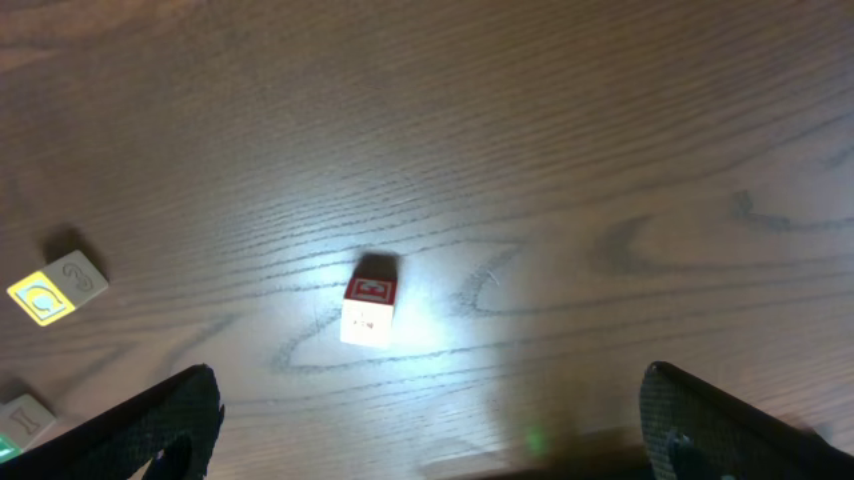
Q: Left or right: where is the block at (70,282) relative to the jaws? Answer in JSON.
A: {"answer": "left"}
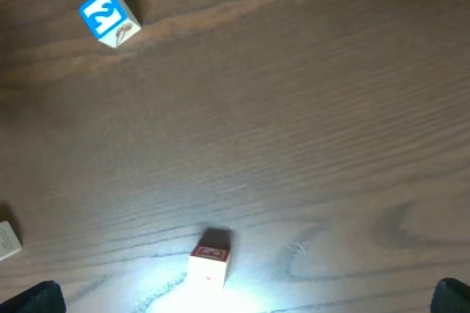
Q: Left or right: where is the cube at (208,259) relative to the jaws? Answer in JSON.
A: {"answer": "left"}
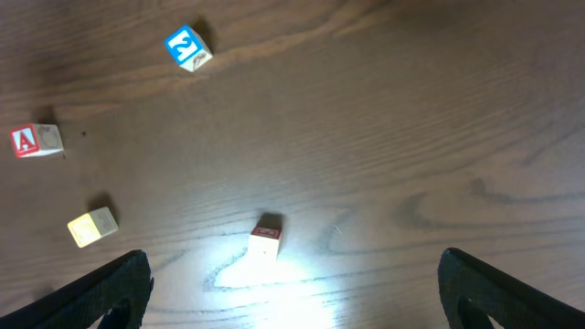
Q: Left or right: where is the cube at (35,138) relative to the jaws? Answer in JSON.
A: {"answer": "left"}
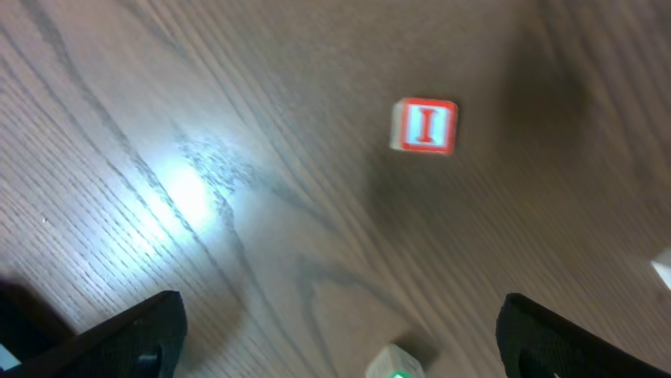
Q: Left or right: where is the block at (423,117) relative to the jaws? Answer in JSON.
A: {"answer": "right"}
